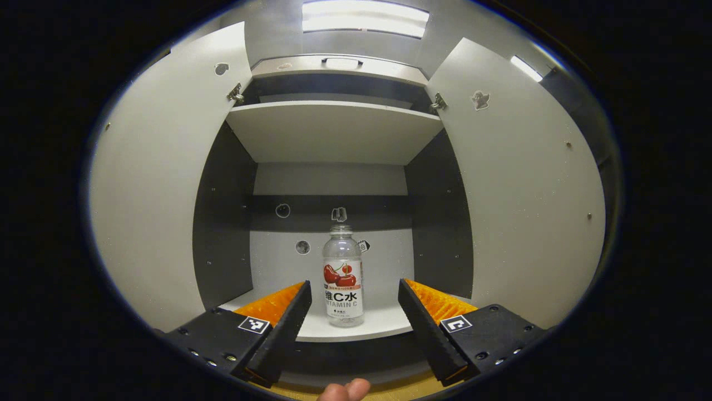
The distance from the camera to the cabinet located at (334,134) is 0.39 meters.
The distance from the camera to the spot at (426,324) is 0.08 meters.
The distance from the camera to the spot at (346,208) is 0.50 meters.
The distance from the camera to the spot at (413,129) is 0.38 meters.
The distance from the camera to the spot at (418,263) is 0.48 meters.
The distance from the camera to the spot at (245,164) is 0.39 meters.
